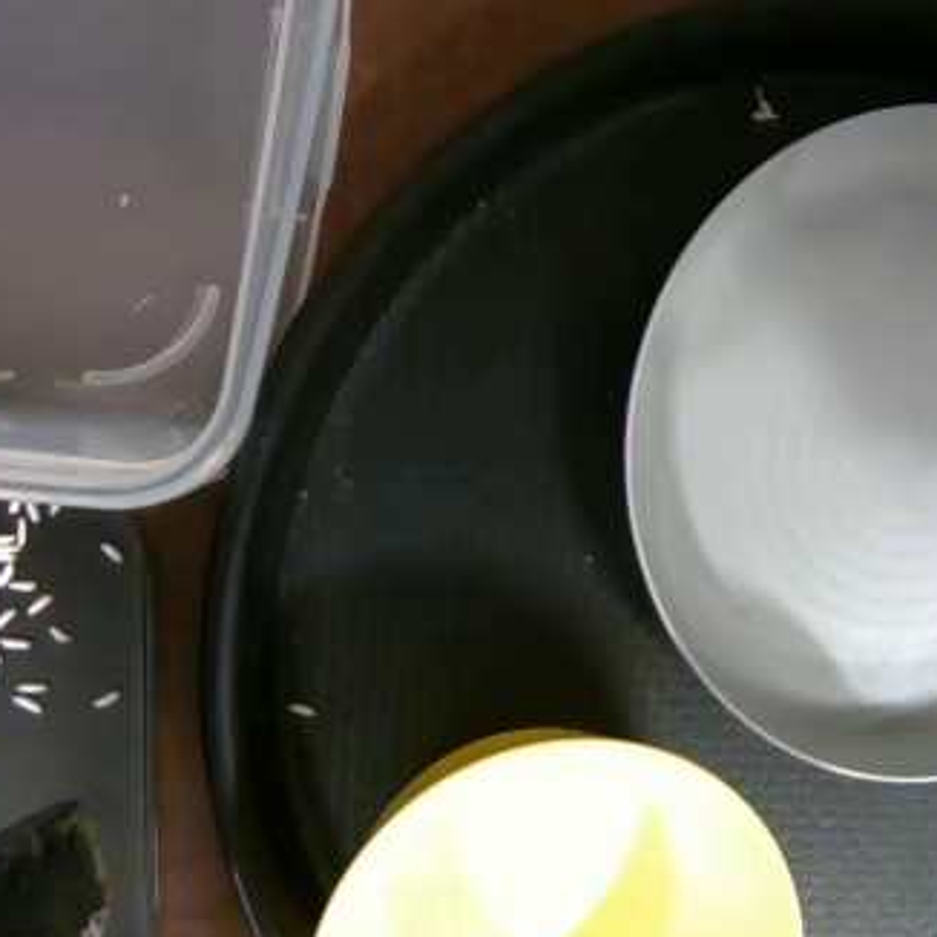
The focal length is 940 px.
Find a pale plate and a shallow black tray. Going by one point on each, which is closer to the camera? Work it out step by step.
Pale plate: pixel (901, 464), depth ≈ 27.8 cm
Shallow black tray: pixel (429, 599), depth ≈ 25.2 cm
Comparison: 25.2 < 27.8
Closer: shallow black tray
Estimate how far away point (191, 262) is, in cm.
23.0
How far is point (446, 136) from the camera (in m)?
0.24
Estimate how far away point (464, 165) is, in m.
0.23
